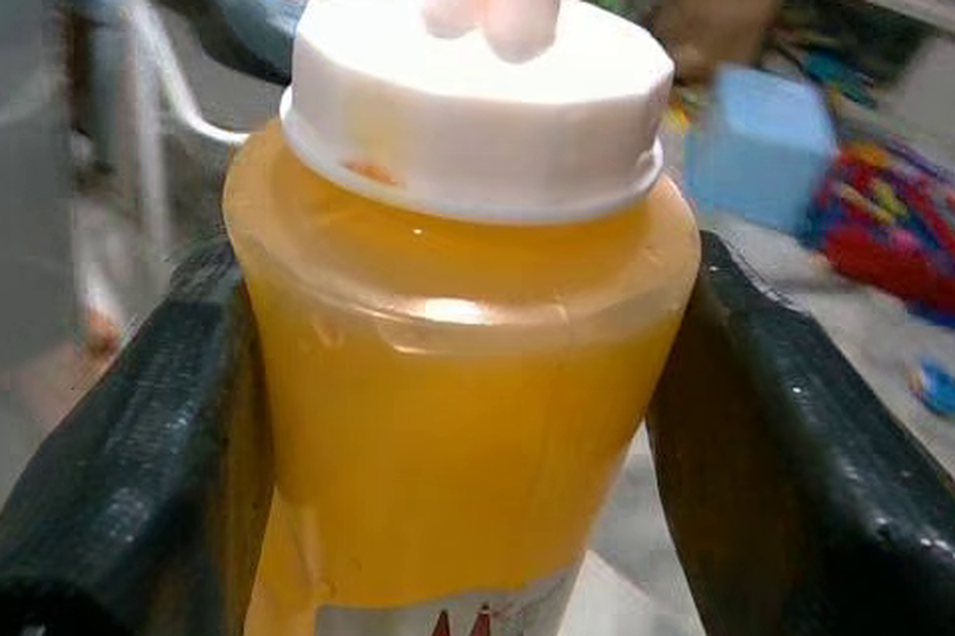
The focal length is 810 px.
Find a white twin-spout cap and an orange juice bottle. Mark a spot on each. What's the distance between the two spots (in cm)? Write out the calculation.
White twin-spout cap: at (458, 91), depth: about 6.2 cm
Orange juice bottle: at (466, 245), depth: about 6.7 cm
Gap across the image: about 1.2 cm
Depth gap = 6.7 - 6.2 = 0.5 cm
Straight-line distance = sqrt(gap across the image^2 + depth gap^2) = sqrt(1.2^2 + 0.5^2) = 1.3 cm
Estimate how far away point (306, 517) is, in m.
0.082
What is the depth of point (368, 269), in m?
0.067
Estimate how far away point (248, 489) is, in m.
0.073
